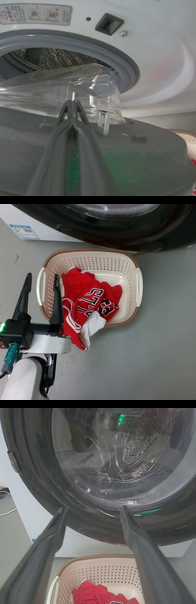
In this image, the depth of the spot at pixel (139, 79) is roughly 29.2 cm.
From the viewpoint, the spot at pixel (136, 106) is farther than the spot at pixel (155, 87) by approximately 11.9 cm.
Checking the spot at pixel (15, 17) against the spot at pixel (30, 40), the one with less depth is the spot at pixel (15, 17).
For the spot at pixel (180, 89) versus the spot at pixel (141, 14), closer to the camera is the spot at pixel (141, 14).
